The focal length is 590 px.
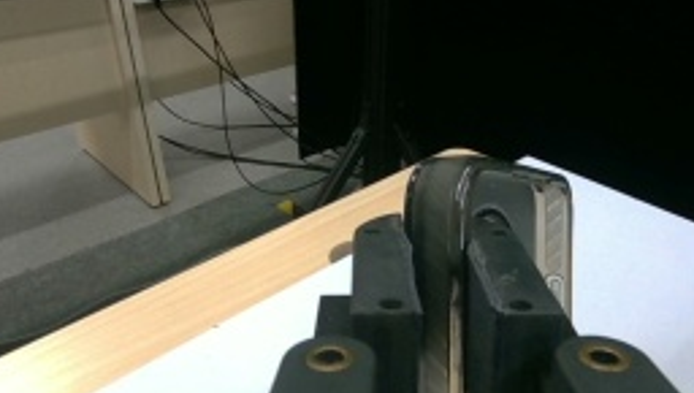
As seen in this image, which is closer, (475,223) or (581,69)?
(475,223)

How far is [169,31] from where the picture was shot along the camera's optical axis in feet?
5.338

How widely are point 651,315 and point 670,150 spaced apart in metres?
0.698

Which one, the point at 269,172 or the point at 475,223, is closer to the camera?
the point at 475,223

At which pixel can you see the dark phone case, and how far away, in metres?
(437, 242), 0.102 metres

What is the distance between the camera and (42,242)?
169.1 centimetres

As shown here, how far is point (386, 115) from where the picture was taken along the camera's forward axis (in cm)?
153.9

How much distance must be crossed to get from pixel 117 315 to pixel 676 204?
959mm

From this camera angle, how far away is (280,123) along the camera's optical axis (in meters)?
2.318

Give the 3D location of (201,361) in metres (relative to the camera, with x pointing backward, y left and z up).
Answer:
(-0.397, 0.097, -0.112)

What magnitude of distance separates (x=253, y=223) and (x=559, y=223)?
1674mm

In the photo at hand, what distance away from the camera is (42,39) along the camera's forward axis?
145.7cm

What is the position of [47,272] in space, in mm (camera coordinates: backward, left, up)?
(-1578, 783, -201)

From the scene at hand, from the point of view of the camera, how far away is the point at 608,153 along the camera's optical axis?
110.6 centimetres

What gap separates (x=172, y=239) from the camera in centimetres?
169.7

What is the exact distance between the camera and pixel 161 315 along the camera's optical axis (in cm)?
46.7

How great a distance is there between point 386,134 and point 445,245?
1.479 metres
